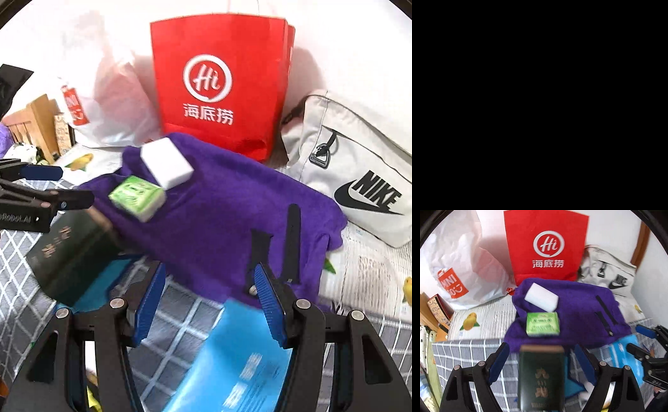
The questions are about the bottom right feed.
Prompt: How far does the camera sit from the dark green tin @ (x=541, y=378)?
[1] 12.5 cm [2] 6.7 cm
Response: [1] 12.5 cm

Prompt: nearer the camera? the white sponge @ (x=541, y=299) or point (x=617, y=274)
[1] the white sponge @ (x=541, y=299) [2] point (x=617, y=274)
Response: [1] the white sponge @ (x=541, y=299)

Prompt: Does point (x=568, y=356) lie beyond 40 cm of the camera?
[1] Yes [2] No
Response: [2] No

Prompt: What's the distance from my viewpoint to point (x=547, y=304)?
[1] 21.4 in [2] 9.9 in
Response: [2] 9.9 in

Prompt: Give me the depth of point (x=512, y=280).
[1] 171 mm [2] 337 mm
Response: [2] 337 mm

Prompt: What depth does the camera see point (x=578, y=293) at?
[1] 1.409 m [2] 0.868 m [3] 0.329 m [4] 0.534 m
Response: [3] 0.329 m

